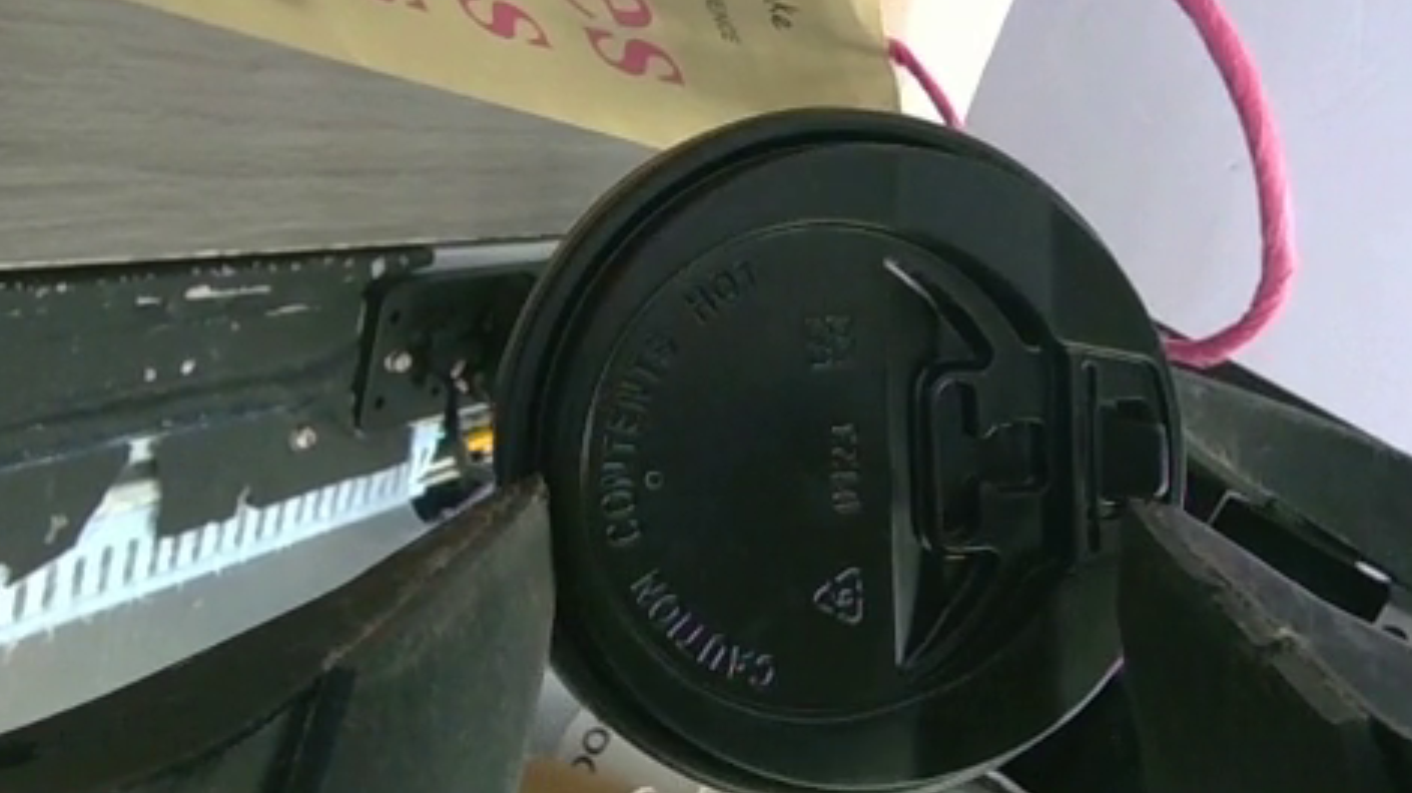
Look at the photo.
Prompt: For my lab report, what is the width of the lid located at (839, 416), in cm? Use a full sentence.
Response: Width-wise, the lid located at (839, 416) comes in at 7.4 centimeters.

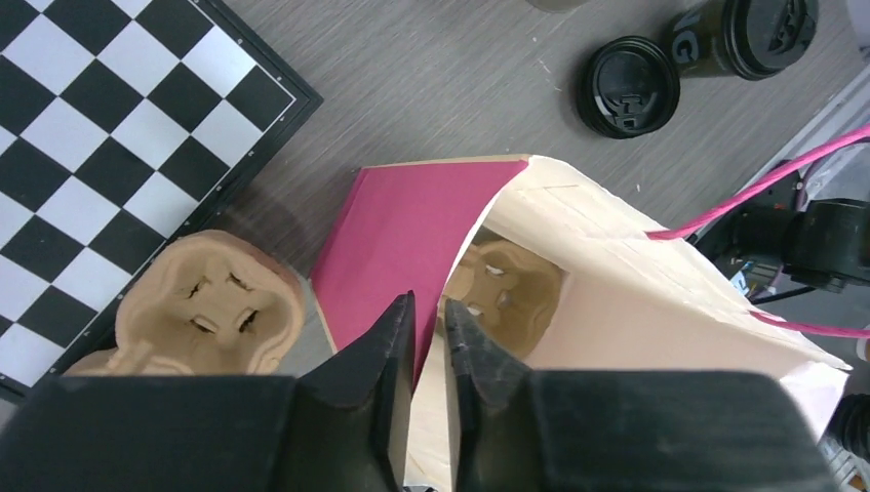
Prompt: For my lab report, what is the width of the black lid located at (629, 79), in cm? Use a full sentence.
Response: Width-wise, the black lid located at (629, 79) comes in at 10.2 centimeters.

